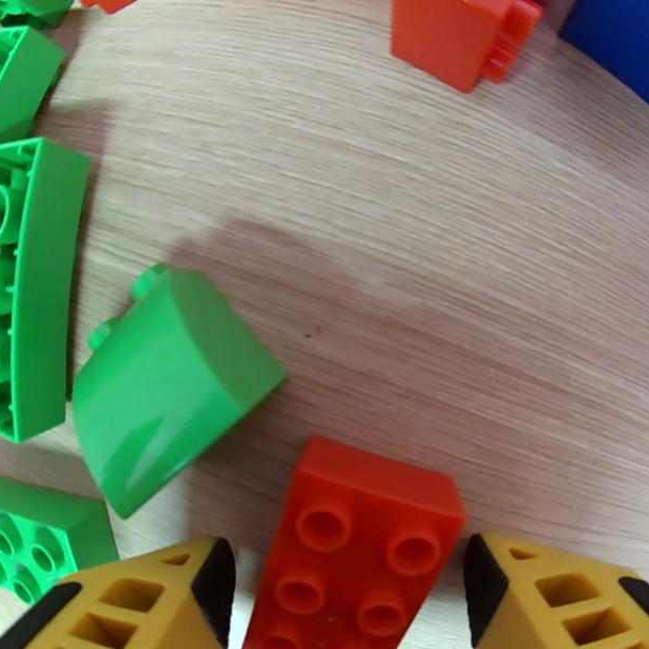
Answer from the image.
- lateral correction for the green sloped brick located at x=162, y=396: Left.
